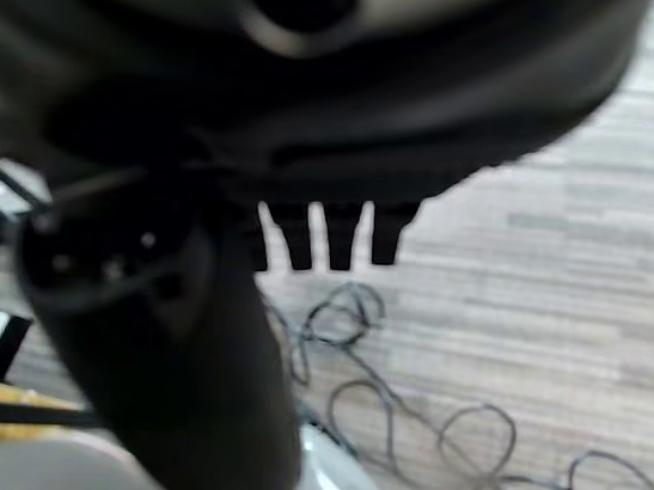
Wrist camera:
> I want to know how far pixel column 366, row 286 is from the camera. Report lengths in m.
Somewhere near 0.604 metres.
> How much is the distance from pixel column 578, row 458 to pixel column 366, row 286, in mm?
Around 372 millimetres, point to point.
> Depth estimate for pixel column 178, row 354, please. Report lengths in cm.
7.3 centimetres.
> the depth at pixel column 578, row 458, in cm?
The camera is 44.2 centimetres from pixel column 578, row 458.
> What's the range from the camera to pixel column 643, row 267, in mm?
About 531 millimetres from the camera.
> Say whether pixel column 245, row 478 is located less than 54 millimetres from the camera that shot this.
no
